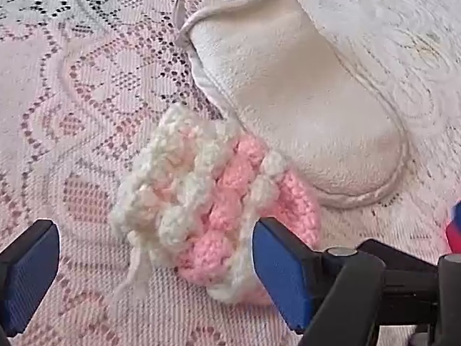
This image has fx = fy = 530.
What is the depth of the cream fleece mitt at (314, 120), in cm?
31.4
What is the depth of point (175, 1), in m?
0.359
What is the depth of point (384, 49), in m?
0.394
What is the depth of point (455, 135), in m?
0.347
